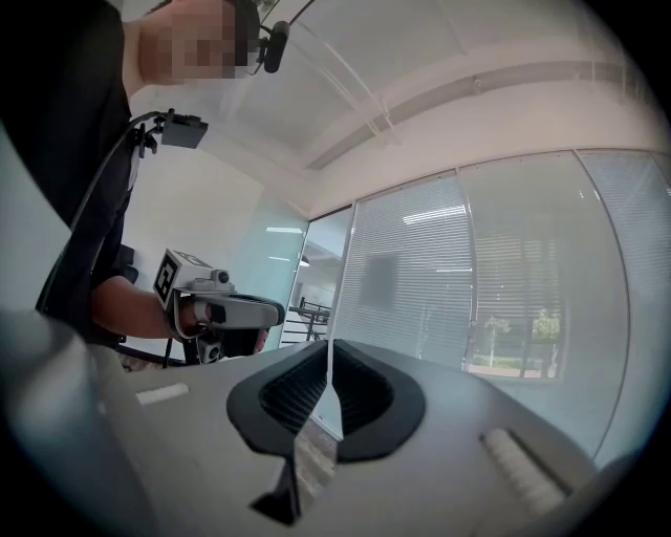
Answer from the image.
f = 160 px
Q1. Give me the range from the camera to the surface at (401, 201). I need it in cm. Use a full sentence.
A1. The distance from the camera to the surface at (401, 201) is 128.0 centimetres.

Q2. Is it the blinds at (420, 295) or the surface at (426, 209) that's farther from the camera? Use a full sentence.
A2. Checking the blinds at (420, 295) against the surface at (426, 209), the farther from the camera turns out to be the surface at (426, 209).

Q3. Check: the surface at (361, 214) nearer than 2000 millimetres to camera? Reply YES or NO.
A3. YES.

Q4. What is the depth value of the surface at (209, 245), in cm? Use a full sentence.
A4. Along the camera's viewing axis, the surface at (209, 245) is 136.4 centimetres out.

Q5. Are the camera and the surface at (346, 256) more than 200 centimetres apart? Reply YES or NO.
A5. NO.

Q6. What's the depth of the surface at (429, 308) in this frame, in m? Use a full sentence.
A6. Looking through the camera, the surface at (429, 308) is about 0.875 metres away.

